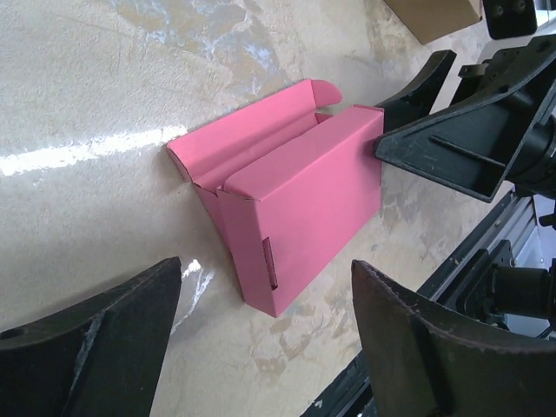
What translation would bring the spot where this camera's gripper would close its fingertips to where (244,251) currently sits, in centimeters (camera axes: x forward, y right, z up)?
(2.9, -1.2, 0.3)

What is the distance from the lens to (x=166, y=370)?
0.172 metres

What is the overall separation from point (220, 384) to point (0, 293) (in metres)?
0.117

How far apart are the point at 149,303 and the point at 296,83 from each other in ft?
0.619

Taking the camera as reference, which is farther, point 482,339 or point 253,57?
point 253,57

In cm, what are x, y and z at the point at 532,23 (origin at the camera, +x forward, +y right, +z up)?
(23.6, 17.5, 13.2)

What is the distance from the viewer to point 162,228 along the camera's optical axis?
0.174 meters

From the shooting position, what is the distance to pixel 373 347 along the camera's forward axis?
0.369 feet

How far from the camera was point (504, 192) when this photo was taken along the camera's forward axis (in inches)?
21.87

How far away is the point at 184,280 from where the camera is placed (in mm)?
181

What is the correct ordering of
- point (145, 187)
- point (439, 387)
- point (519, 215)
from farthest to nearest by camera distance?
point (519, 215) → point (145, 187) → point (439, 387)

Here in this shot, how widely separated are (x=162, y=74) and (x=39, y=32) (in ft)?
0.176

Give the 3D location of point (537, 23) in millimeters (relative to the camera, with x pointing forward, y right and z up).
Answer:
(234, 177, 131)

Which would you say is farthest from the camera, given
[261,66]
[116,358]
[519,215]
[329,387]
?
[519,215]

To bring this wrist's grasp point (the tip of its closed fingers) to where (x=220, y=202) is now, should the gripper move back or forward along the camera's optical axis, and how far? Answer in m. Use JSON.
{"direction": "forward", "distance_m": 0.019}

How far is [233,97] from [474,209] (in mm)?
400

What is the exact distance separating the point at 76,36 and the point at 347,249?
22.1cm

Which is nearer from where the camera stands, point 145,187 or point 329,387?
point 145,187

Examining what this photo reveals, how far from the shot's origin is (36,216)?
14.0 cm

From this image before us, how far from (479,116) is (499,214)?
0.406 m

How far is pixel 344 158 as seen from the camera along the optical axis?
0.199 meters

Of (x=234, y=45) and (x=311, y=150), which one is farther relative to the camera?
(x=234, y=45)

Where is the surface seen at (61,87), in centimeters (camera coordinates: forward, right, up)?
(14.8, -9.8, 5.5)

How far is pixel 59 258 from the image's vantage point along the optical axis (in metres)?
0.144

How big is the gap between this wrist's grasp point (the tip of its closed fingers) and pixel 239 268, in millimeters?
45

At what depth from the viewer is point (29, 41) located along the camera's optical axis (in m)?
0.141

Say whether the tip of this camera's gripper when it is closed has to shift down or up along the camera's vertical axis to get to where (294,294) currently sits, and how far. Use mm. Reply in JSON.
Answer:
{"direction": "down", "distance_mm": 25}
